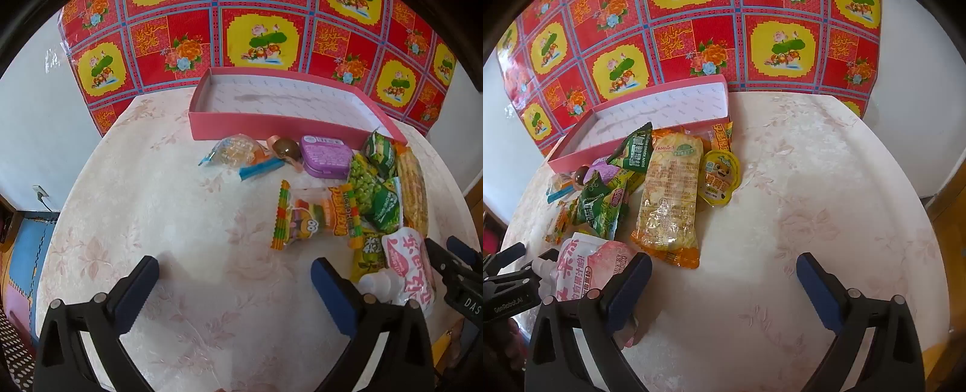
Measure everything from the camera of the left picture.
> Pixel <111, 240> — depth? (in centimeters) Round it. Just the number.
12
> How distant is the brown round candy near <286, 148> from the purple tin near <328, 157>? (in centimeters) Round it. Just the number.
4
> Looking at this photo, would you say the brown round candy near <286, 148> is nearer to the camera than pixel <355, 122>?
Yes
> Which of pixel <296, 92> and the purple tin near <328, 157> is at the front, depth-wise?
purple tin near <328, 157>
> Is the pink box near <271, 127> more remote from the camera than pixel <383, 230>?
Yes
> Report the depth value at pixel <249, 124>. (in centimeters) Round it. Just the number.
16
